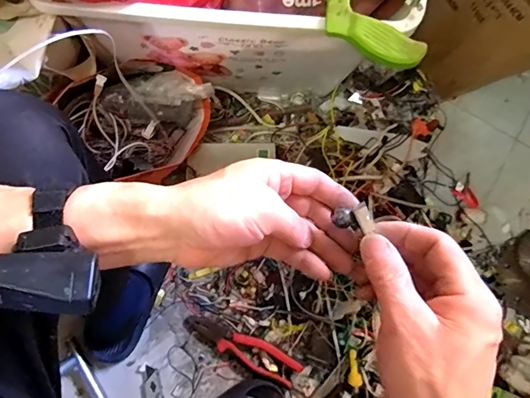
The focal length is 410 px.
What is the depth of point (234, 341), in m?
0.679
